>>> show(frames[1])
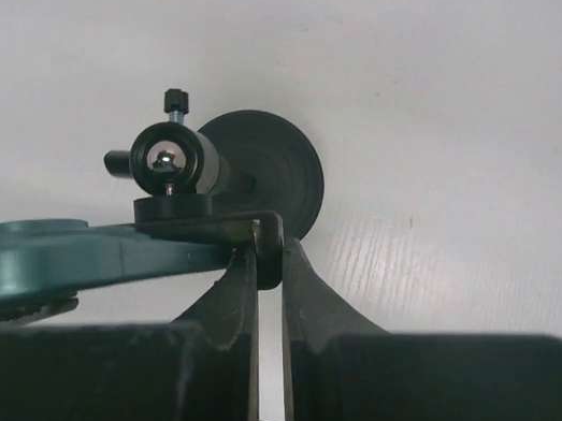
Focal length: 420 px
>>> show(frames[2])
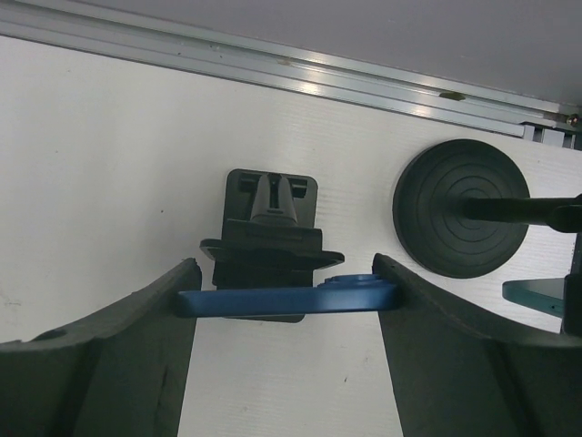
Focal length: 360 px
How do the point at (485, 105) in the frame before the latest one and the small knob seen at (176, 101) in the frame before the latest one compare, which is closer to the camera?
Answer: small knob seen at (176, 101) in the frame before the latest one
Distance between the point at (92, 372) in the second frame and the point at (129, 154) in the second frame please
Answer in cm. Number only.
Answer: 23.5
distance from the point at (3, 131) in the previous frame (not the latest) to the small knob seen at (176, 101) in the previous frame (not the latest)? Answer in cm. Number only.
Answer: 26.3
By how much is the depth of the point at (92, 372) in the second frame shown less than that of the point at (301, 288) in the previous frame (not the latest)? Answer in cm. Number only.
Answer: 3.1
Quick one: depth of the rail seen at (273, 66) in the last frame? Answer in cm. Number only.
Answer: 30.4
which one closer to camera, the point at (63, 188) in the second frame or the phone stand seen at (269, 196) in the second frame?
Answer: phone stand seen at (269, 196) in the second frame
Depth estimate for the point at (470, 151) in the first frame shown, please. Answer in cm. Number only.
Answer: 31.7
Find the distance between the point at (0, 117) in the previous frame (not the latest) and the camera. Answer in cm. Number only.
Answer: 34.5
